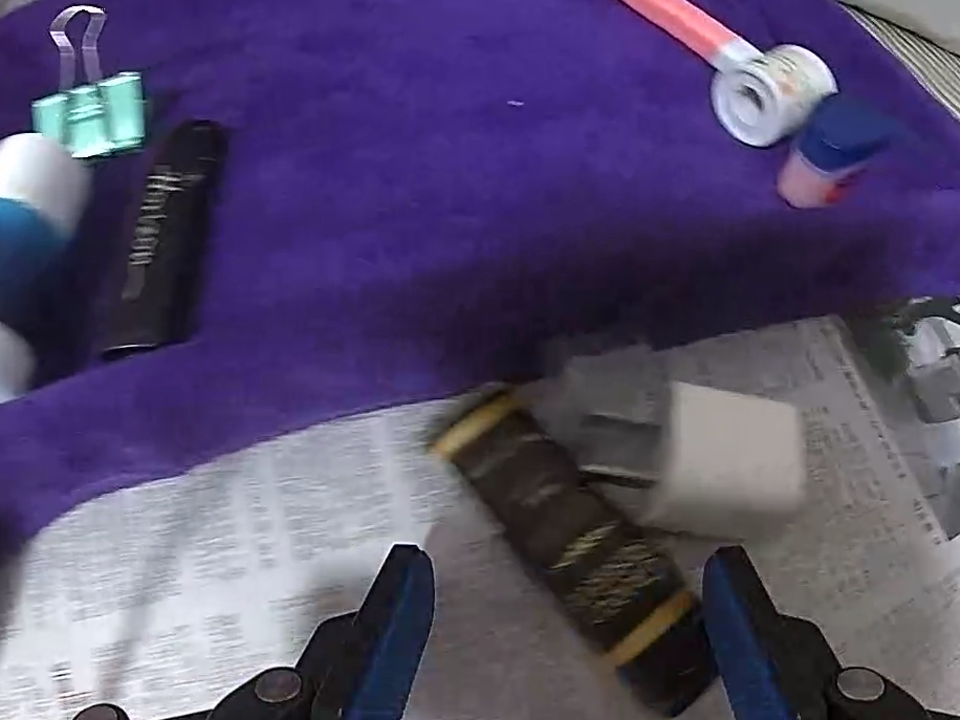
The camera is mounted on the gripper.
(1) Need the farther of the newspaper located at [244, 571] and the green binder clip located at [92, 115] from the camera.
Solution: the green binder clip
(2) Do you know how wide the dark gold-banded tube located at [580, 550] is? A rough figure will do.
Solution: 2 centimeters
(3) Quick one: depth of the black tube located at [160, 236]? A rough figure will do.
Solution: 14 centimeters
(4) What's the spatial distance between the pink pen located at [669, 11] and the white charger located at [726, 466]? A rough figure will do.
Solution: 19 centimeters
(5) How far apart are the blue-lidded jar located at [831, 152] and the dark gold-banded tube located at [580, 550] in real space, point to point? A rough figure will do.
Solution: 13 centimeters
